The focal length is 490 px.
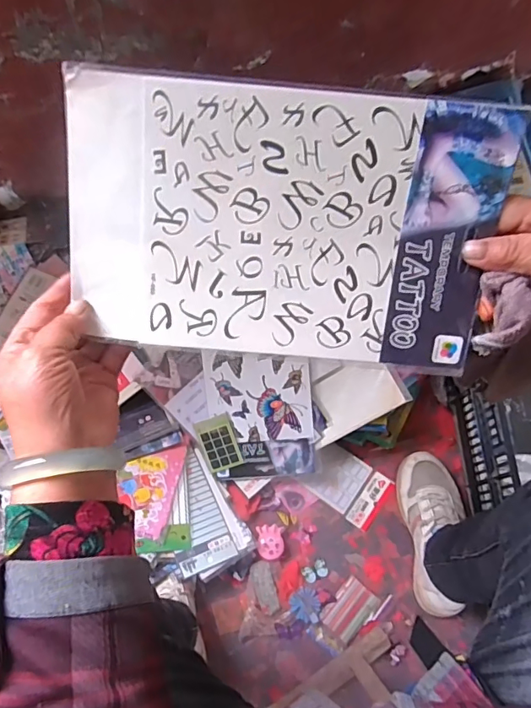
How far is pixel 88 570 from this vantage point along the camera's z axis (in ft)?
0.869

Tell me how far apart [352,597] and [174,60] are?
32.52 inches

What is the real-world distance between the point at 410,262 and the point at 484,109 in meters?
0.092

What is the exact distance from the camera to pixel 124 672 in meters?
0.261

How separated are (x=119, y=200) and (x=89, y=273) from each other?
52 millimetres

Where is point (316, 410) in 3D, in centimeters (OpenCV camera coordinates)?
(7.7, 9.0, 75.9)

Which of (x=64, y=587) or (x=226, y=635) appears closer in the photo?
(x=64, y=587)

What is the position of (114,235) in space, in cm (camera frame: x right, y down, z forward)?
(-10.1, -7.7, 33.3)

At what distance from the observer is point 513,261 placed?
31.4 cm

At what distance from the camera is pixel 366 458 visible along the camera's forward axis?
816mm

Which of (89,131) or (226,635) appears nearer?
(89,131)

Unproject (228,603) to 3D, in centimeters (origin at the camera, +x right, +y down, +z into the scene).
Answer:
(-5.9, 39.1, 73.2)

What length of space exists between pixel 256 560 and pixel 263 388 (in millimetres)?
267

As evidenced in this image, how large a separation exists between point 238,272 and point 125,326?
86mm

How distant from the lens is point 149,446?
753 mm

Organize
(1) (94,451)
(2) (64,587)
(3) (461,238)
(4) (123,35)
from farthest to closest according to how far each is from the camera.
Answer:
(4) (123,35) → (3) (461,238) → (1) (94,451) → (2) (64,587)

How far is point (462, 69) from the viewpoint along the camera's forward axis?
94.7cm

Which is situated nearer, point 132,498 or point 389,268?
point 389,268

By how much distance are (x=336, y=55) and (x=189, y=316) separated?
66.2 cm

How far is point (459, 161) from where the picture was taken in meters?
0.317

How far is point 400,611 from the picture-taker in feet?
2.391

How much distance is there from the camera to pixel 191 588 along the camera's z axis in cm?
69.7

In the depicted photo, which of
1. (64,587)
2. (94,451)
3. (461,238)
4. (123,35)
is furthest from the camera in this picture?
(123,35)
